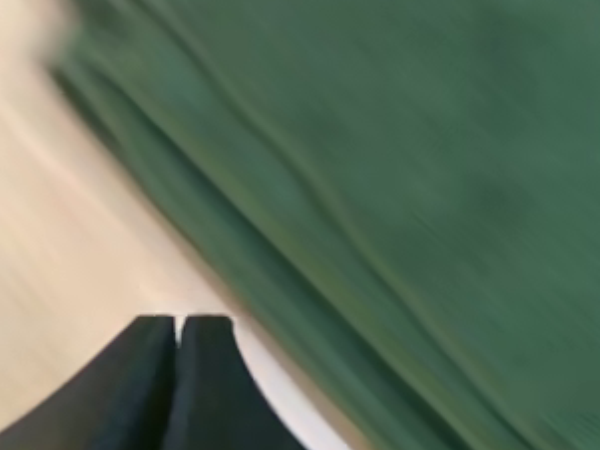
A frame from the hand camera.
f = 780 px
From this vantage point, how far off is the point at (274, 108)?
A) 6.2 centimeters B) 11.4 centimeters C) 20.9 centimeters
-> C) 20.9 centimeters
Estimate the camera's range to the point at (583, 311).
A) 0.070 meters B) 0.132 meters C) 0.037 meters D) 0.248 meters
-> D) 0.248 meters
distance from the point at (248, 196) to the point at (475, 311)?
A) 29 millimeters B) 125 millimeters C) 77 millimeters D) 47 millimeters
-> C) 77 millimeters
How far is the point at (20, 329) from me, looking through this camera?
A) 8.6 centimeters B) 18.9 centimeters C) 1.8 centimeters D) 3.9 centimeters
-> B) 18.9 centimeters
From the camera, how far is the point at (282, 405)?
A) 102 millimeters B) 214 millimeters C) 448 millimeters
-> B) 214 millimeters
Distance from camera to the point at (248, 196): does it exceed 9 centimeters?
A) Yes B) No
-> A) Yes
